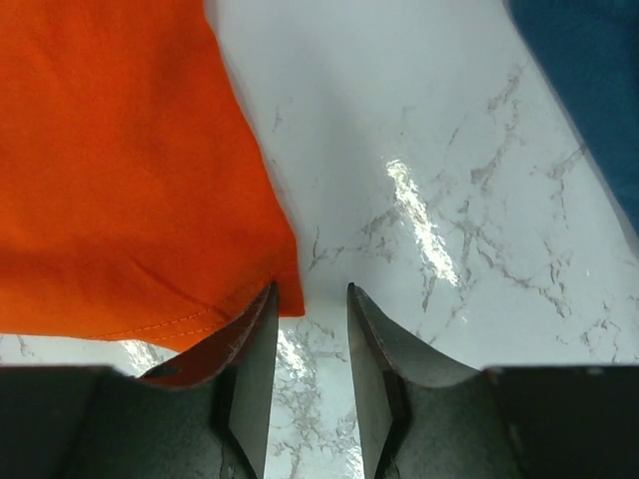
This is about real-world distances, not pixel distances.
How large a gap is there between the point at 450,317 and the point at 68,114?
0.158m

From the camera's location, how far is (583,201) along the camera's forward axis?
0.138 m

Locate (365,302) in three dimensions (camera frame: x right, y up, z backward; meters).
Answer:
(0.015, -0.020, -0.124)

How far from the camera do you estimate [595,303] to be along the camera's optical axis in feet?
0.482

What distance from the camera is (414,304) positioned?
0.151m

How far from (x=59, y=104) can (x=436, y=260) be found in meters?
0.146

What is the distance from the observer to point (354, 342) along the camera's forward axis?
127 millimetres

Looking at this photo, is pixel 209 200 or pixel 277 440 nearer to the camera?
pixel 209 200

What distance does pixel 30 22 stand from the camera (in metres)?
0.123

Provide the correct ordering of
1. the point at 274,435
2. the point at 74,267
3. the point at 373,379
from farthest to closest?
the point at 274,435
the point at 74,267
the point at 373,379

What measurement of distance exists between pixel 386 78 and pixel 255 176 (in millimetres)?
57

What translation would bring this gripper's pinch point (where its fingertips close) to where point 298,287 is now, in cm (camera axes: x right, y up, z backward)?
(-0.6, 0.2, -0.2)

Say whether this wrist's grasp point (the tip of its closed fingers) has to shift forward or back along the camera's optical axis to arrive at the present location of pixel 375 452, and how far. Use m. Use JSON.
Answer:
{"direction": "back", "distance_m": 0.064}

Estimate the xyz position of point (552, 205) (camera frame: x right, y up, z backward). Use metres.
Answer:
(0.085, 0.013, -0.139)

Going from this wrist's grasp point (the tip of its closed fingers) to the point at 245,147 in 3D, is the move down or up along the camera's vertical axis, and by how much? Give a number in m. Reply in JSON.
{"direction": "up", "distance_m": 0.054}

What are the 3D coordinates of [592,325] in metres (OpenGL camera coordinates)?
(0.106, -0.033, -0.149)

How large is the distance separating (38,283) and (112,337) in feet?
0.114

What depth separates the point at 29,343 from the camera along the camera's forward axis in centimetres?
16.7

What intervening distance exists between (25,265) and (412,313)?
0.152 meters

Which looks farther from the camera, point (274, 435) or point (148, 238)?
point (274, 435)

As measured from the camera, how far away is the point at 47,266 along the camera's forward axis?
15.0cm

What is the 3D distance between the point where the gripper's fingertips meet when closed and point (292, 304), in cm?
1.0

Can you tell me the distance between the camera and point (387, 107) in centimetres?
13.5

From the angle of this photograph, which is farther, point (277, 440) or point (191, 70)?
point (277, 440)

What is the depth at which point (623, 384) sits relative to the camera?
0.033m

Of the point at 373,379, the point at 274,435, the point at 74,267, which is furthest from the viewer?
the point at 274,435

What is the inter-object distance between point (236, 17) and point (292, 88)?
3.0cm
